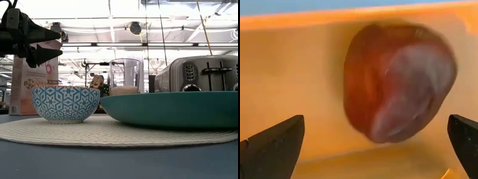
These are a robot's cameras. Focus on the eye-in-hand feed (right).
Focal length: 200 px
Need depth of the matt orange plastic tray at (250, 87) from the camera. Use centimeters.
13.8cm
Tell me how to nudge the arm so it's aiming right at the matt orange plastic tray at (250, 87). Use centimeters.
8.5cm to the left; 0.7cm up
